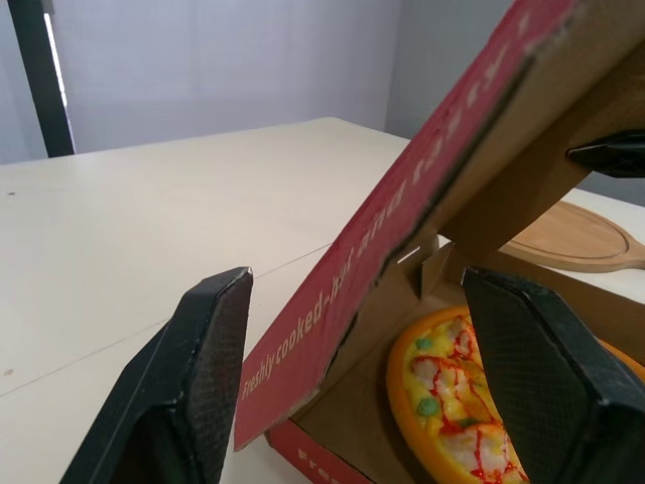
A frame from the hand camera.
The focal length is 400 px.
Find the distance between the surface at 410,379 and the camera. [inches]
around 9.0 inches
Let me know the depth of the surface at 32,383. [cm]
around 23.3 centimeters
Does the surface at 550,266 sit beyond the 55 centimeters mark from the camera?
no
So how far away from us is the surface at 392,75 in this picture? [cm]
around 96.4 centimeters
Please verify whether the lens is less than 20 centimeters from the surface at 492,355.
yes
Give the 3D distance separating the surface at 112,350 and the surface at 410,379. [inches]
around 7.6 inches
